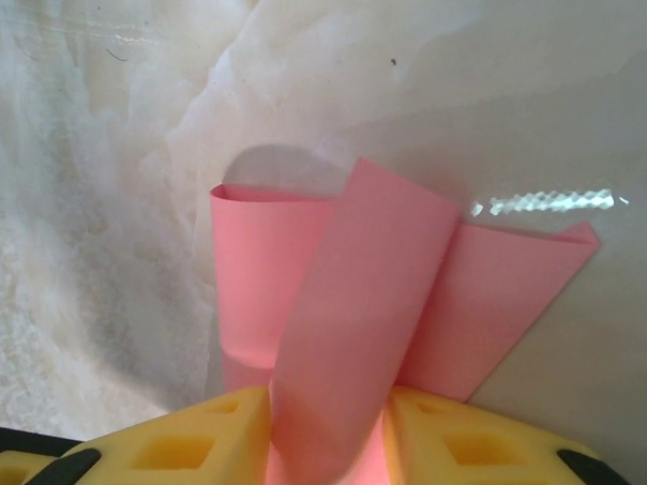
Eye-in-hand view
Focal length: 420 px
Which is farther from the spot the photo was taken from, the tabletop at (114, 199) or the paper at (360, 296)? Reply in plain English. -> The tabletop is deeper.
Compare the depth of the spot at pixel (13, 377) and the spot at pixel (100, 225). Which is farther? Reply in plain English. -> The spot at pixel (13, 377) is further.
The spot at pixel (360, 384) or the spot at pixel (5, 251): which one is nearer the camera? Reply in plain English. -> The spot at pixel (360, 384), I think.
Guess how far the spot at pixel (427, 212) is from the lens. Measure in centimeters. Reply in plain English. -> It's roughly 7.2 cm from the lens.
